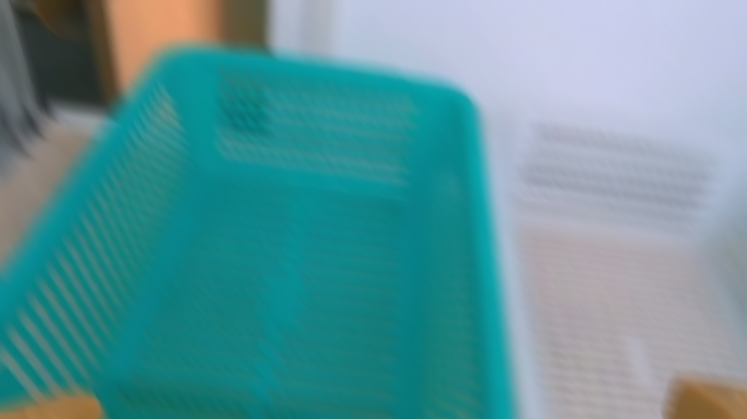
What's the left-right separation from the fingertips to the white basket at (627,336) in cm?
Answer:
right: 18.9
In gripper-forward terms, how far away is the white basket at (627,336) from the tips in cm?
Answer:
29.0
